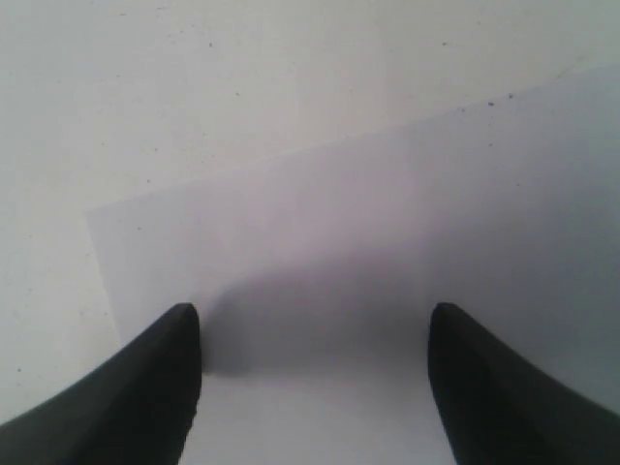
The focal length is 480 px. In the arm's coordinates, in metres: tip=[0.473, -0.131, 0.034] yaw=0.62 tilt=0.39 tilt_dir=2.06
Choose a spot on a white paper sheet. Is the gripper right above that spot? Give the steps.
White paper sheet: at (315, 257)
Spot straight below the gripper: (312, 329)
Offset right in the picture ≈ 0.000 m
Offset up in the picture ≈ 0.019 m
Picture right, in the arm's axes = (cos(yaw), sin(yaw)) = (cos(0.62), sin(0.62)) = (0.814, 0.581)
Picture up, in the arm's axes = (-sin(yaw), cos(yaw)) = (-0.581, 0.814)
Move = offset right × picture right + offset up × picture up = 0.000 × (0.814, 0.581) + 0.019 × (-0.581, 0.814) = (-0.011, 0.015) m
Target = tip + move = (0.473, -0.131) + (-0.011, 0.015) = (0.462, -0.116) m
Distance to move = √((-0.011)² + 0.015²) = 0.019 m
Lined up (within 0.02 m)? 0.019 < 0.02, so yes
